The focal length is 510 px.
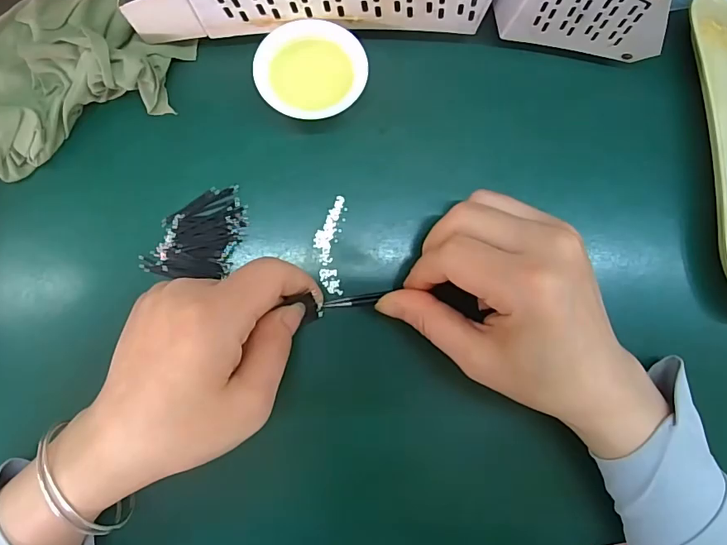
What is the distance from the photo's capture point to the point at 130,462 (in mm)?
178

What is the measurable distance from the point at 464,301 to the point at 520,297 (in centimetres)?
4.7

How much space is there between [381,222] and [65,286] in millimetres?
174

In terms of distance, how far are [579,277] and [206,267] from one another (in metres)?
0.174

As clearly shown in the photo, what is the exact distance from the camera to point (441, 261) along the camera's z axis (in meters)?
0.213

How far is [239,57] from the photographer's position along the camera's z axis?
0.257m

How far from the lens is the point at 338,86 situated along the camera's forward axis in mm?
254

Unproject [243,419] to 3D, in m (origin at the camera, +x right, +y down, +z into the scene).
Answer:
(-0.047, 0.059, 0.194)

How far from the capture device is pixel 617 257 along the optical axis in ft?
0.888

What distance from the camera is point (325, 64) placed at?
0.249m

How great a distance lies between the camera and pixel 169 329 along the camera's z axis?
0.186 meters

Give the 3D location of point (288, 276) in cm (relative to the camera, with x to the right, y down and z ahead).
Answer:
(-3.2, 0.2, 22.0)

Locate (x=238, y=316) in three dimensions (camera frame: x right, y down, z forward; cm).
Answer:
(-4.8, 1.7, 19.3)

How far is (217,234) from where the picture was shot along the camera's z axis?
0.246 meters

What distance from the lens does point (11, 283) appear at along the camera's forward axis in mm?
245

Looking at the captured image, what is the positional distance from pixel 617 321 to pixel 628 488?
9.4 cm

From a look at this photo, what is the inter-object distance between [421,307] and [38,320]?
207 millimetres
